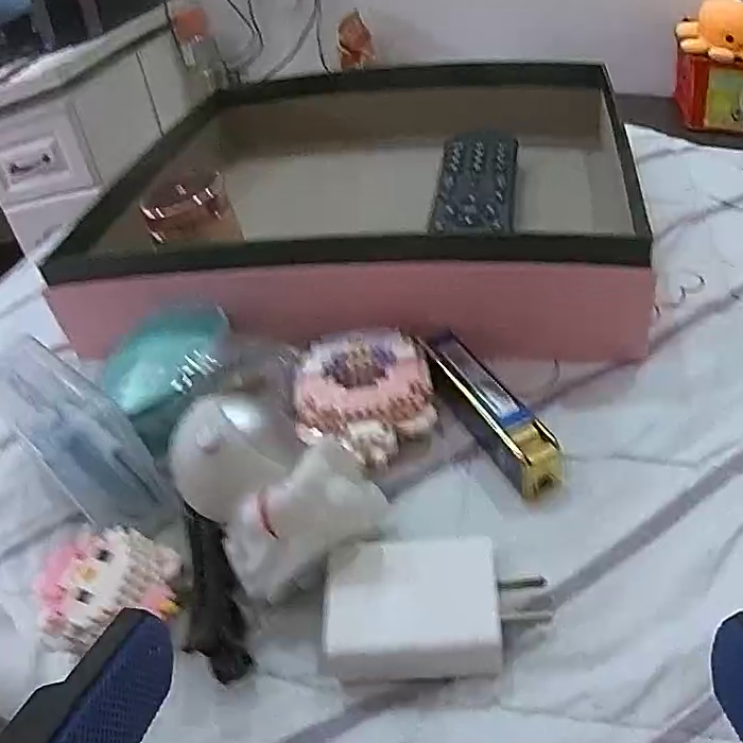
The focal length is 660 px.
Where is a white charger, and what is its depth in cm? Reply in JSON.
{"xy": [414, 609], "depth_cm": 18.0}
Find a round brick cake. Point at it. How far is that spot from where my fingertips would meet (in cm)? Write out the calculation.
Where the fingertips would meet: pixel (443, 614), depth ~ 12.9 cm
Round brick cake: pixel (361, 386), depth ~ 24.0 cm
Forward = object depth - fingertip depth = 24.0 - 12.9 = 11.1 cm
Right of the fingertips ~ -2.9 cm
Down from the fingertips ~ -5.4 cm
Distance = sqrt(forward**2 + right**2 + down**2) = sqrt(11.1**2 + (-2.9)**2 + (-5.4)**2) = 12.7 cm
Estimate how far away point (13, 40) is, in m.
1.21
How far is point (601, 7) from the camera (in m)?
1.16
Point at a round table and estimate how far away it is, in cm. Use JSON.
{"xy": [663, 556], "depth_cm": 19.9}
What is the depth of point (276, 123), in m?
0.43
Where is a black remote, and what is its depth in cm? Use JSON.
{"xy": [478, 195], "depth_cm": 33.1}
